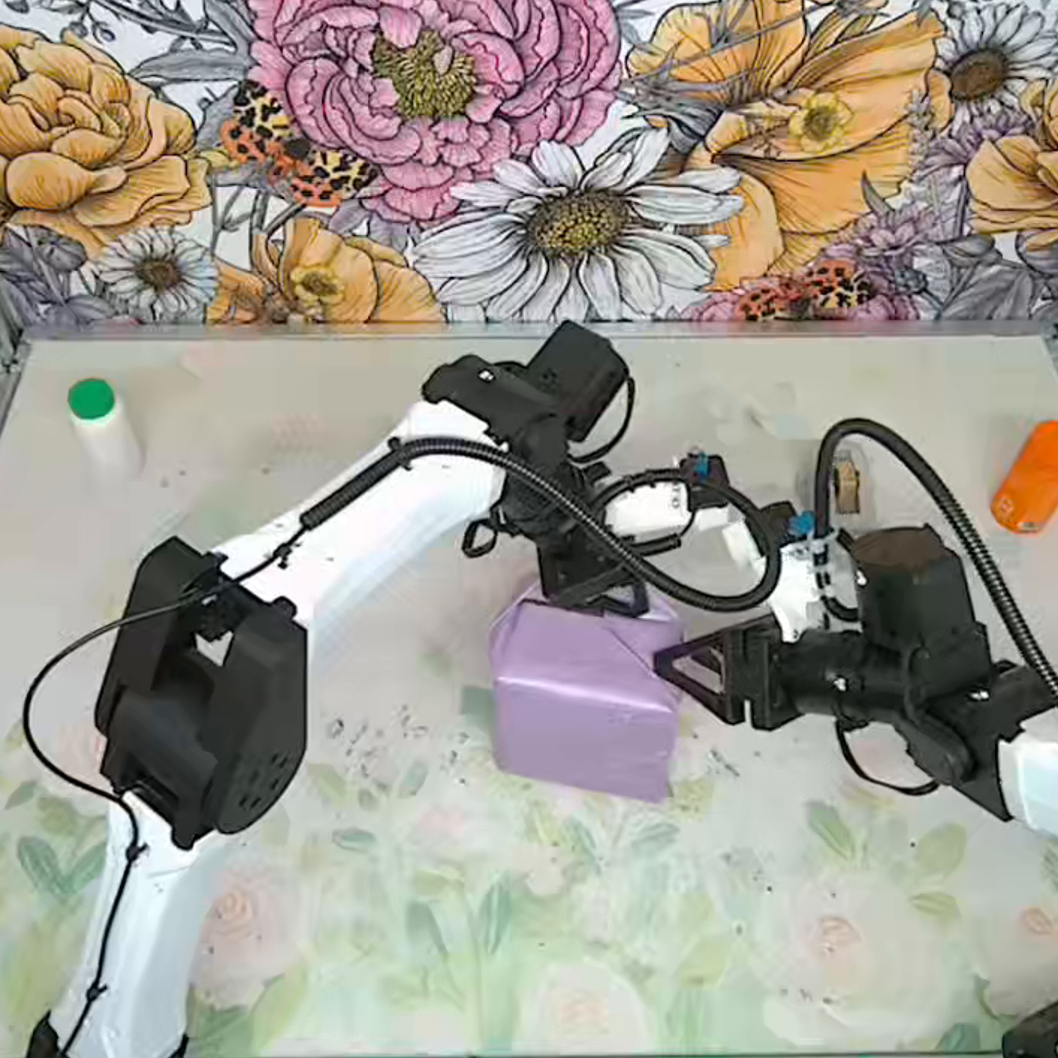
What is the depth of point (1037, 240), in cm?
120.9
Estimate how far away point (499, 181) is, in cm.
114.2
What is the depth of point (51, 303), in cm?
126.7
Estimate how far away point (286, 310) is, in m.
1.275
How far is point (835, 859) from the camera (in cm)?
87.8
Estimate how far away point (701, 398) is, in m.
1.194
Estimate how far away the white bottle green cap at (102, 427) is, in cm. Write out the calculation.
Endpoints: (84, 372), (121, 482)
Physical size ~ 11.2 cm
Apparent size = sqrt((121 - 84)**2 + (482 - 372)**2) = 116 px
Focal length ~ 1140 px
Distance from the camera = focal length * physical size / apparent size = 1140 * 11.2 / 116 = 110.1 cm
